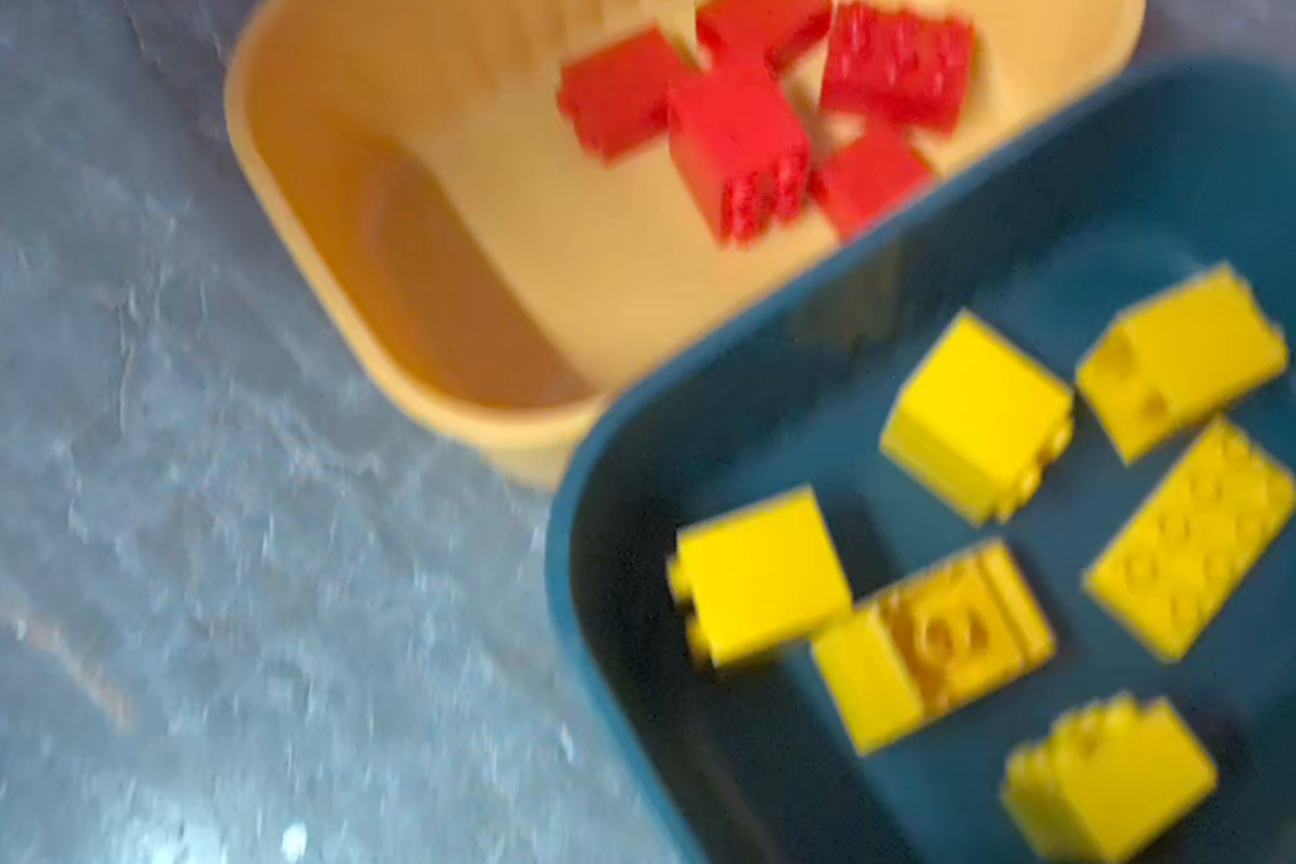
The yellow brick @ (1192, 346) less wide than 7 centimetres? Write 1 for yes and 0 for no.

1

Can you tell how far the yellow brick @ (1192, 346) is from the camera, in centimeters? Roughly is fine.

24

